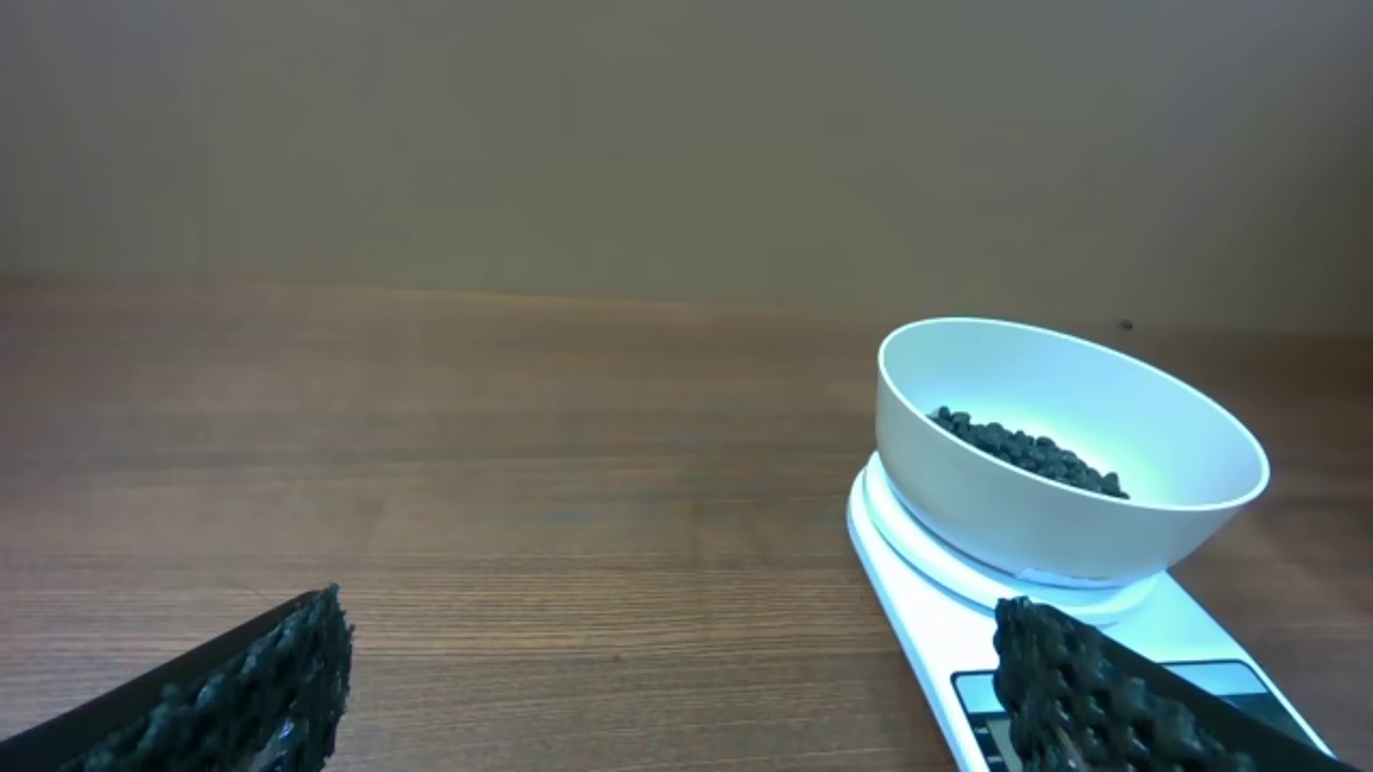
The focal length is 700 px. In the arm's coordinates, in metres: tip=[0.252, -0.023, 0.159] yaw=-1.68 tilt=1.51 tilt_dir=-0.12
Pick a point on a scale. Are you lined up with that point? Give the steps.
Scale: at (940, 588)
Where the gripper would land if lowered vertically: below the picture
Offset right in the picture ≈ 0.128 m
Offset up in the picture ≈ 0.162 m
Picture right, in the arm's axes = (cos(yaw), sin(yaw)) = (cos(-1.68), sin(-1.68)) = (-0.109, -0.994)
Picture up, in the arm's axes = (-sin(yaw), cos(yaw)) = (0.994, -0.109)
Move = offset right * picture right + offset up * picture up = 0.128 * (-0.109, -0.994) + 0.162 * (0.994, -0.109) = (0.147, -0.145) m
Target = tip + move = (0.252, -0.023) + (0.147, -0.145) = (0.399, -0.168) m
Length of the move = sqrt(0.147^2 + (-0.145)^2) = 0.206 m
Lined up (within 0.02 m)? 0.206 >= 0.02, so no
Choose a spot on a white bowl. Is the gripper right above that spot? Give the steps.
White bowl: at (1041, 382)
Where the gripper would land if lowered vertically: below the picture
Offset right in the picture ≈ 0.210 m
Offset up in the picture ≈ 0.278 m
Picture right, in the arm's axes = (cos(yaw), sin(yaw)) = (cos(-1.68), sin(-1.68)) = (-0.109, -0.994)
Picture up, in the arm's axes = (-sin(yaw), cos(yaw)) = (0.994, -0.109)
Move = offset right * picture right + offset up * picture up = 0.210 * (-0.109, -0.994) + 0.278 * (0.994, -0.109) = (0.253, -0.239) m
Target = tip + move = (0.252, -0.023) + (0.253, -0.239) = (0.505, -0.262) m
Length of the move = sqrt(0.253^2 + (-0.239)^2) = 0.348 m
Lined up (within 0.02 m)? 0.348 >= 0.02, so no
